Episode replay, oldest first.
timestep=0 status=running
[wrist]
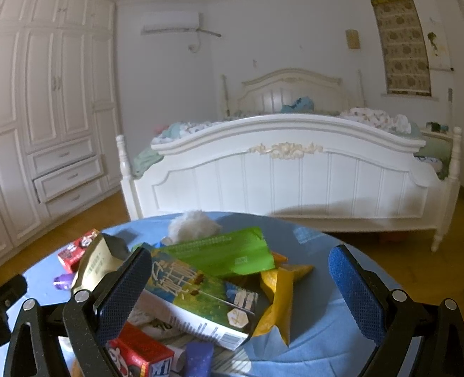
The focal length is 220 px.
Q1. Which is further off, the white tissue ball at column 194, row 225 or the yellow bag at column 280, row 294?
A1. white tissue ball

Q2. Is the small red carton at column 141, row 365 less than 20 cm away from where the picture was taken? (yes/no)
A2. Yes

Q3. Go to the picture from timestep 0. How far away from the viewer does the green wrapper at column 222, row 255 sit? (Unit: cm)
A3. 22.7

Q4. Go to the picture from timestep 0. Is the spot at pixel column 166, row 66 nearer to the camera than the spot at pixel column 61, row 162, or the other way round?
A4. spot at pixel column 61, row 162

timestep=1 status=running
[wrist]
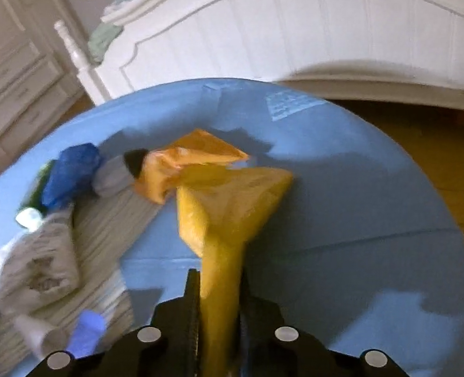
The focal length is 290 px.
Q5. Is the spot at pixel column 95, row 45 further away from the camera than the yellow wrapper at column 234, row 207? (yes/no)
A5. Yes

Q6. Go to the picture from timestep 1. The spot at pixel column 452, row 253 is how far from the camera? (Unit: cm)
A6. 11.3

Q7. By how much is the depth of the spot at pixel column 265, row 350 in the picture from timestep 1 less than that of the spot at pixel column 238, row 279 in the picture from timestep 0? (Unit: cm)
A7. 13.7

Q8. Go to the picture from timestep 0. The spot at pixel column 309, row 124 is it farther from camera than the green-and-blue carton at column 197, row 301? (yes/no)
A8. Yes

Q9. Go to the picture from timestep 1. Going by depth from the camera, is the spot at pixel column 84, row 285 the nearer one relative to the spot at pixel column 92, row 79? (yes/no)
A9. Yes

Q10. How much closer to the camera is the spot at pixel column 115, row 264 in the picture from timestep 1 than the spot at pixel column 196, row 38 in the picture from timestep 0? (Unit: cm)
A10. 245.3

